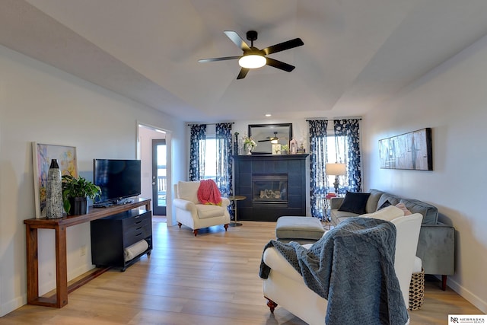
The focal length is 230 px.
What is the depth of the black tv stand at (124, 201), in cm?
341.2
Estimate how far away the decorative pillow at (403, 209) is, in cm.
253.3
